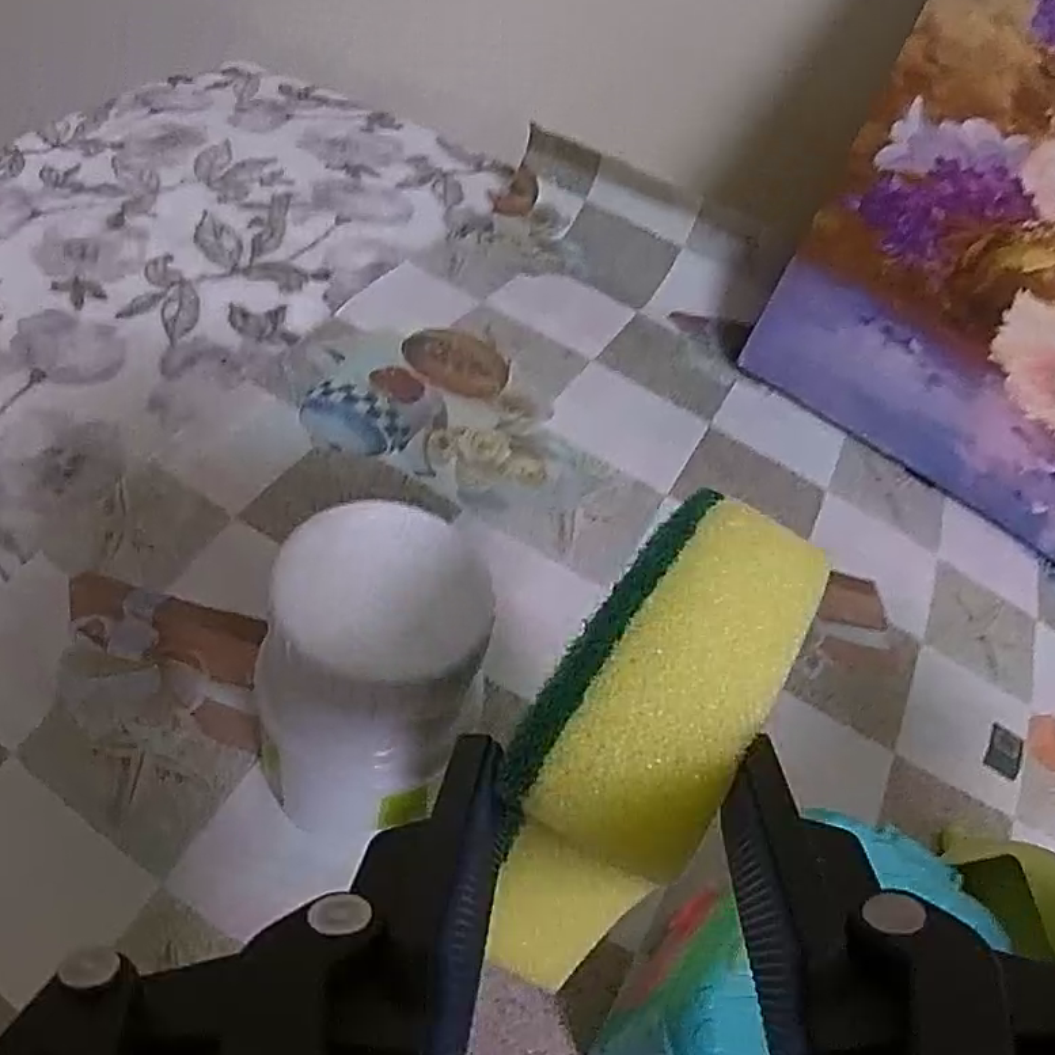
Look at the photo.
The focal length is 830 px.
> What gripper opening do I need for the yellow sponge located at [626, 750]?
Roughly 3.0 centimeters
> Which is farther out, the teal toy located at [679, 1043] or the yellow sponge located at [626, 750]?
The teal toy
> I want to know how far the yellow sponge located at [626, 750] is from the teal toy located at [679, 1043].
Roughly 8.6 centimeters
